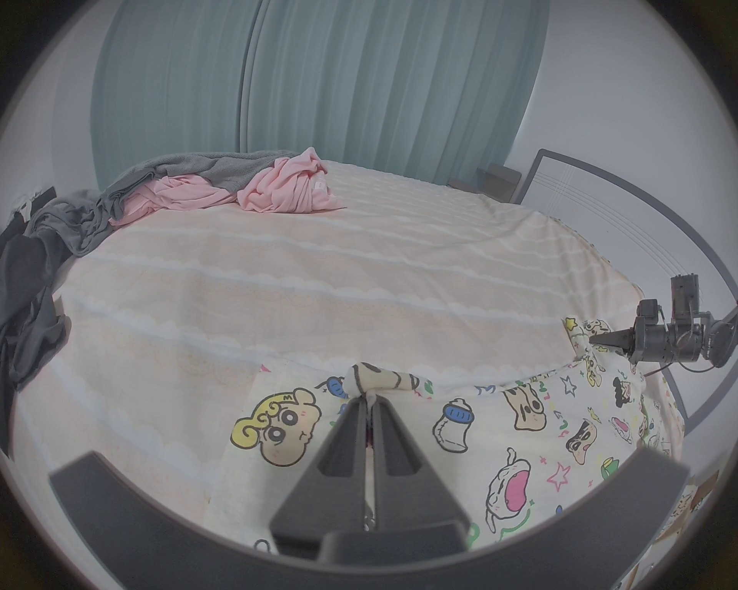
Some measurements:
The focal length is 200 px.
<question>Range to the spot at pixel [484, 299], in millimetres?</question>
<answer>225 millimetres</answer>
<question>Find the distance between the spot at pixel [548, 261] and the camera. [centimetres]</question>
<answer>40.2 centimetres</answer>
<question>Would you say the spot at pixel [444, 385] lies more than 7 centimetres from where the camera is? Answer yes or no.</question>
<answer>Yes</answer>
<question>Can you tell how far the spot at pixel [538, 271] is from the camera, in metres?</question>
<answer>0.350 metres</answer>
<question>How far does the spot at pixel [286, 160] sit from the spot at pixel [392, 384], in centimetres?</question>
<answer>35.6 centimetres</answer>
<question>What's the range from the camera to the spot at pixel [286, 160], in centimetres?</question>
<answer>27.7 centimetres</answer>
